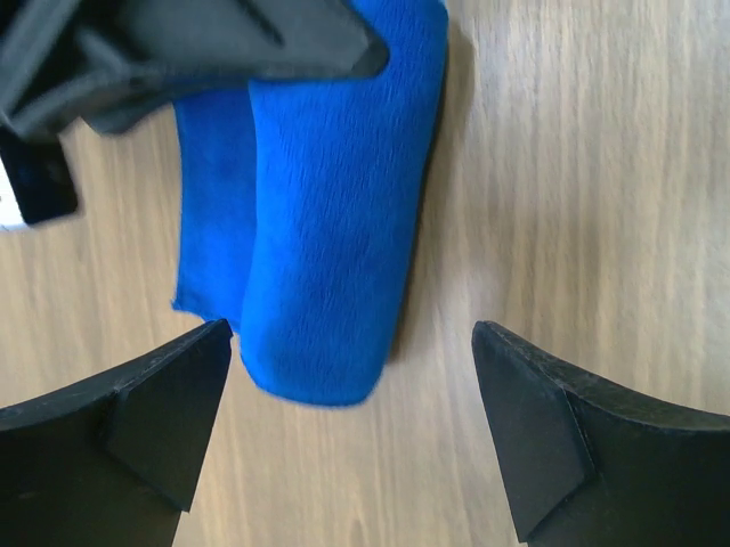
<question>How far to the left or right of where the gripper is pointing is the blue cloth at (340, 145), in mm?</question>
<answer>left: 4 mm</answer>
<question>How far past the fingertips, in the pointing direction, is the blue cloth at (340, 145), in mm?</question>
<answer>56 mm</answer>
